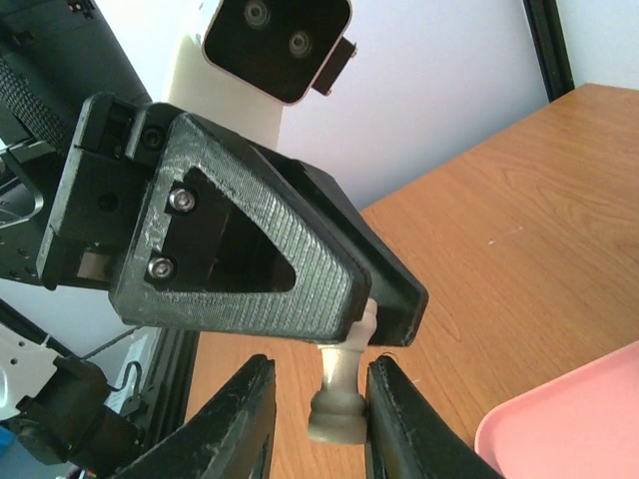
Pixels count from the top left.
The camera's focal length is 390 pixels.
(1) Is the camera closer to pixel (82,274) than to pixel (62,339)?
Solution: yes
(2) Say the depth of pixel (10,261). Use a full sentence.
Solution: Pixel (10,261) is at a depth of 21.7 centimetres.
(3) Going by depth from the camera, is pixel (153,368) the nearer one relative to pixel (612,218)?
Solution: no
(4) the depth at pixel (548,367)? Use a full sentence.
Solution: Measured from the camera, pixel (548,367) is 29.9 centimetres away.
(5) How far away from the viewer does pixel (82,425) sit? Use a full sentence.
Solution: The scene depth at pixel (82,425) is 41.0 centimetres.
